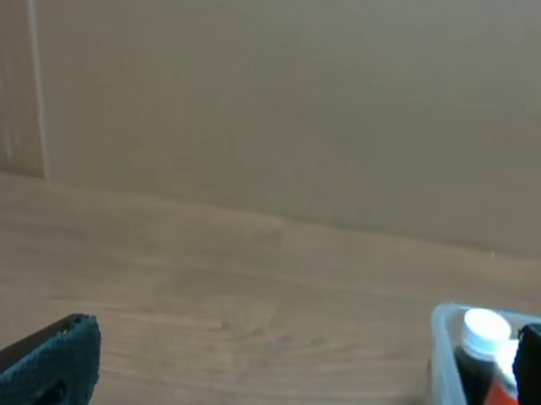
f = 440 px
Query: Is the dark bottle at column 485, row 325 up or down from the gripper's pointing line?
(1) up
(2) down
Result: (2)
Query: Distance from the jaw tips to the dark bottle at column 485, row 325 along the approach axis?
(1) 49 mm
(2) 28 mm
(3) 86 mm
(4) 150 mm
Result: (4)
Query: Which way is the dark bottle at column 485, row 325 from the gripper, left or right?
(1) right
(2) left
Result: (1)
